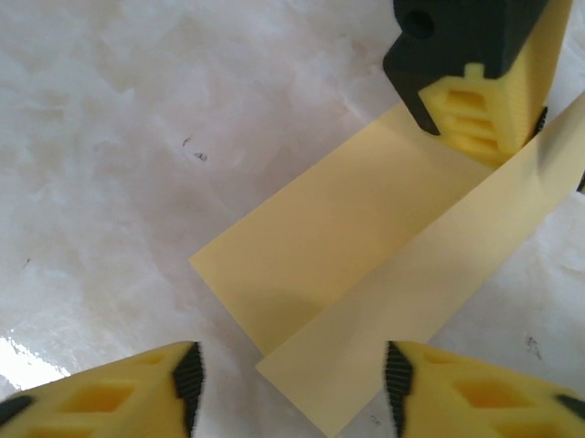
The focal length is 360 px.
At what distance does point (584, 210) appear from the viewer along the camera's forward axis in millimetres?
191

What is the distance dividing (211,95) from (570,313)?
0.206 m

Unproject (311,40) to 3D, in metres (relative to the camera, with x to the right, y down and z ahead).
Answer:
(0.010, -0.095, 0.186)

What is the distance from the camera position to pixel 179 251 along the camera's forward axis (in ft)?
0.503

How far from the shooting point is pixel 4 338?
5.36 inches

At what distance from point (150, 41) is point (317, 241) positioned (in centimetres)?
12.5

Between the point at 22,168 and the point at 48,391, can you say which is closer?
the point at 48,391

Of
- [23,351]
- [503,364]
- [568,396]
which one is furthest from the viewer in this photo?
[503,364]

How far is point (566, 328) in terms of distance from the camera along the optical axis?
175 mm

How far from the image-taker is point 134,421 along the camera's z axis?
2.28 inches

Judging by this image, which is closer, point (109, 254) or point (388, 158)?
point (109, 254)

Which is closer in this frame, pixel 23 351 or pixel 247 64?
pixel 23 351

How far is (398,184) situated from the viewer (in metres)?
0.176

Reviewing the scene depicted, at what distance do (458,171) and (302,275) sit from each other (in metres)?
0.097

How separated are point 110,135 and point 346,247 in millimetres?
118

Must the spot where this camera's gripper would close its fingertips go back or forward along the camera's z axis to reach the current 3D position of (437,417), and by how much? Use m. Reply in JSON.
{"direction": "back", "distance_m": 0.031}

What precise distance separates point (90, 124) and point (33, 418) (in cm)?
13.5

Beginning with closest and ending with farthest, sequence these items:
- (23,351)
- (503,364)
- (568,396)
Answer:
(568,396)
(23,351)
(503,364)

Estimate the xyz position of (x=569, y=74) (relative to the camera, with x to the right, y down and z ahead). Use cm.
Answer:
(16.3, -8.8, 20.9)

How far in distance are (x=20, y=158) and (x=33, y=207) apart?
0.90 inches

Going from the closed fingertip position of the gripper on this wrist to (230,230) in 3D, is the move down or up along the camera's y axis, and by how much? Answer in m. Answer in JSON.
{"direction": "up", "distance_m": 0.032}

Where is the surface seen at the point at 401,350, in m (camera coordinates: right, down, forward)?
(0.025, 0.029, 0.081)

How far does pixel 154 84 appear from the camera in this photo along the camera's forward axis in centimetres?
16.7

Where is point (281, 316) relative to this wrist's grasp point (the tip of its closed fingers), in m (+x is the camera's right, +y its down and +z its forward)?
(-0.006, 0.005, 0.061)

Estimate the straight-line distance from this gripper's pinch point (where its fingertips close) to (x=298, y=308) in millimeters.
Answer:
62

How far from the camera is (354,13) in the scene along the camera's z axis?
194 mm

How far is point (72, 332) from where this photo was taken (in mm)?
140
